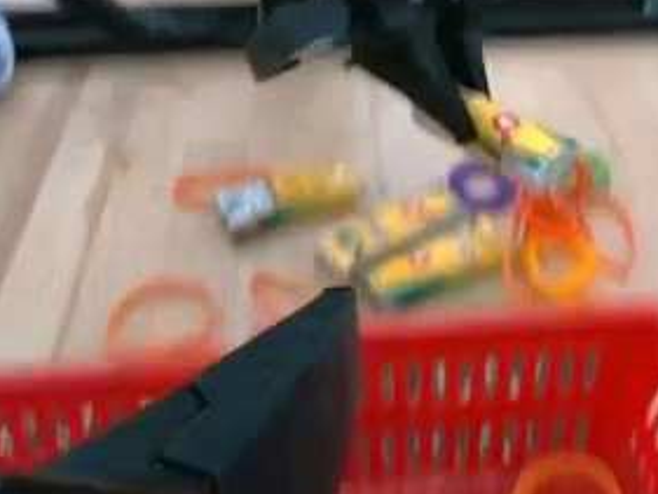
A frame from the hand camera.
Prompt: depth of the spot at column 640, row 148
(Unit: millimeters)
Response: 550mm from the camera.

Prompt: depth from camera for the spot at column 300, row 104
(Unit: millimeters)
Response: Roughly 618mm from the viewpoint.

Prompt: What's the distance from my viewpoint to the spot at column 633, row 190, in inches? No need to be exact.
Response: About 20in.

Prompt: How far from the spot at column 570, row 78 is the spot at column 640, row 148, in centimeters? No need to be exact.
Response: About 11cm.

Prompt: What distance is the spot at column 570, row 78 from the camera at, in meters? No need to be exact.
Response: Roughly 0.63m.

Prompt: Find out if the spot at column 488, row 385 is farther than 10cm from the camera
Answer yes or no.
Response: Yes

